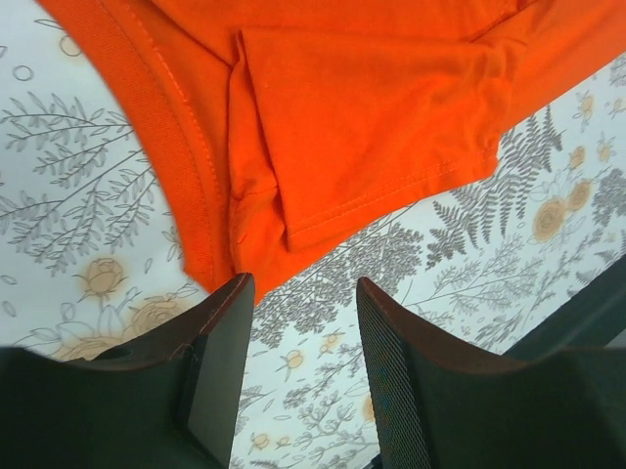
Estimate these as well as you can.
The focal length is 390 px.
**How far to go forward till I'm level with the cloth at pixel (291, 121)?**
8.7 cm

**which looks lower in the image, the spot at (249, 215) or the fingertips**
the fingertips

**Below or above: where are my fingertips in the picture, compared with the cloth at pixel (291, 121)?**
below

